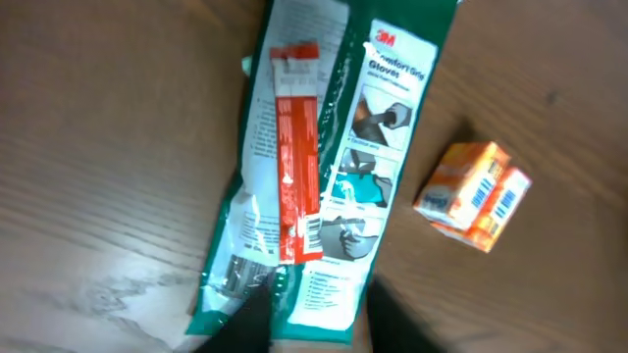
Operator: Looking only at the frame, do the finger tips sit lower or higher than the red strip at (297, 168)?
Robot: lower
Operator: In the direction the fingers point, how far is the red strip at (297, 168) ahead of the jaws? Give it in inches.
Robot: 5.1
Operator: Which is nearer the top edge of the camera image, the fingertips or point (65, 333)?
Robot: the fingertips
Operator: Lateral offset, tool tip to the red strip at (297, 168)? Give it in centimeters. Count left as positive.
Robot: 1.2
